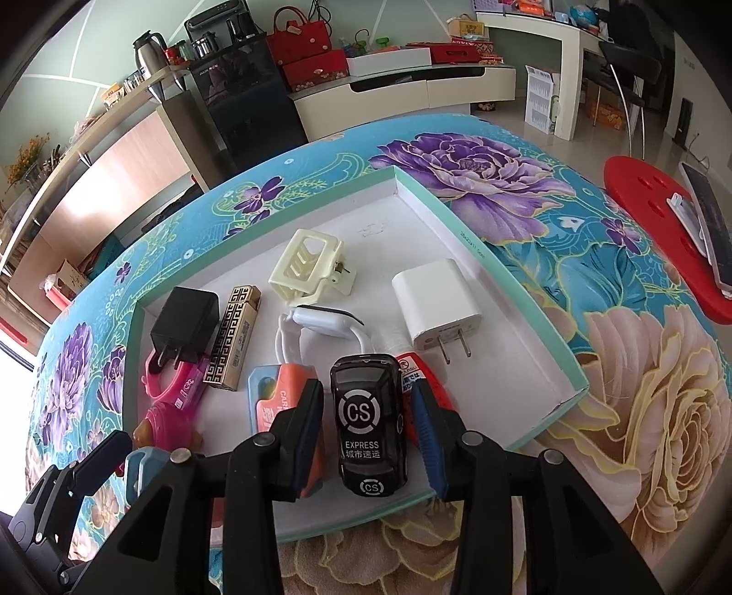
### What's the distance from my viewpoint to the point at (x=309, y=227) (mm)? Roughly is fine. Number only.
241

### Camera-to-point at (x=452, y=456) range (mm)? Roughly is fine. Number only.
72

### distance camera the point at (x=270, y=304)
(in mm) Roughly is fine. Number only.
206

